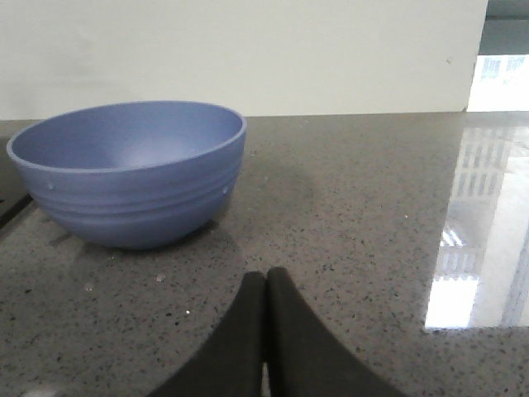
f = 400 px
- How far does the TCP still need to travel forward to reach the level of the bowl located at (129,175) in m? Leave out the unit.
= 0.099
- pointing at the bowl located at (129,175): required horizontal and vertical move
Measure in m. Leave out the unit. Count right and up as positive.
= -0.070, 0.005
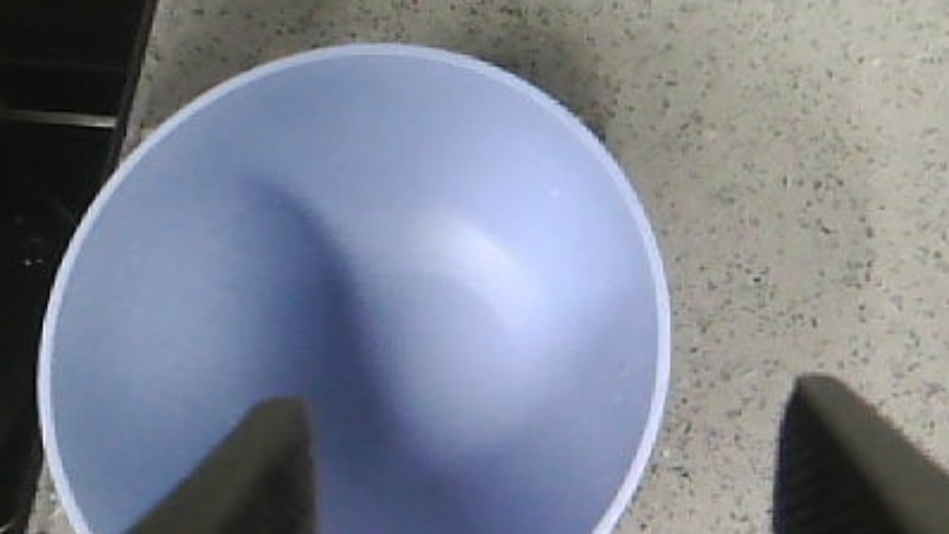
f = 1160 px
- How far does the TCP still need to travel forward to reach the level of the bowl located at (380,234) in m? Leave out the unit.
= 0.216
